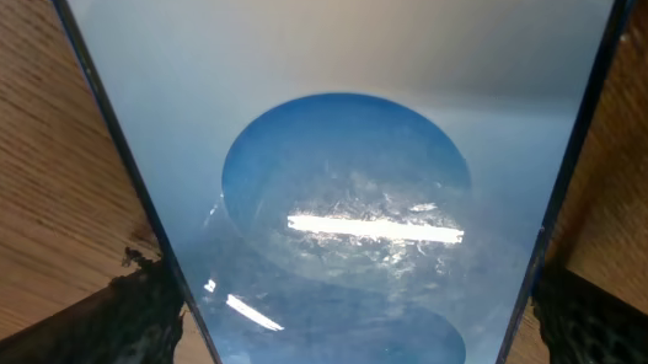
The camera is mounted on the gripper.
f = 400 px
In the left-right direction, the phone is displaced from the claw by 0.003 m to the left.
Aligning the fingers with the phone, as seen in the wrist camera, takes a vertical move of 0.055 m up.
